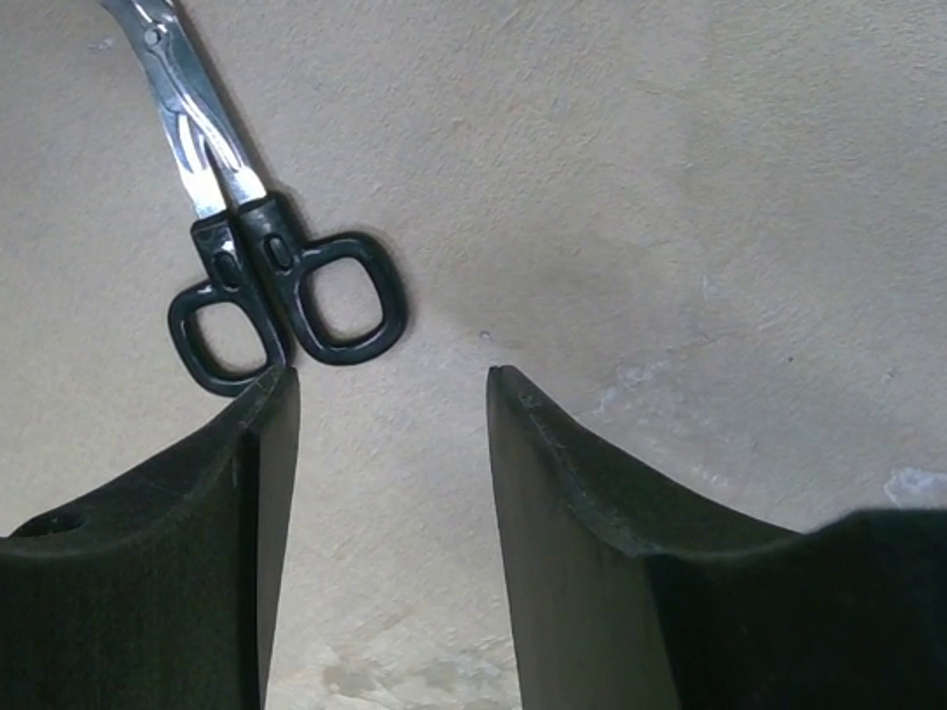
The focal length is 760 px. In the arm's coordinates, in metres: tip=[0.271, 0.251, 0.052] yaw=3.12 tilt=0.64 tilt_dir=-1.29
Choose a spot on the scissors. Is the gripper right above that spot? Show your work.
Scissors: at (283, 308)
Spot straight below the gripper: (430, 317)
Offset right in the image: about -0.037 m
Offset up in the image: about 0.001 m
Image right, in the arm's axes = (cos(yaw), sin(yaw)) = (cos(3.12), sin(3.12)) = (-1.000, 0.022)
Image up, in the arm's axes = (-sin(yaw), cos(yaw)) = (-0.022, -1.000)
Move = offset right * image right + offset up * image up = -0.037 * (-1.000, 0.022) + 0.001 * (-0.022, -1.000) = (0.037, -0.002) m
Target = tip + move = (0.271, 0.251) + (0.037, -0.002) = (0.308, 0.249) m
Length of the move = sqrt(0.037^2 + (-0.002)^2) = 0.037 m
Lined up (within 0.02 m)? 0.037 >= 0.02, so no
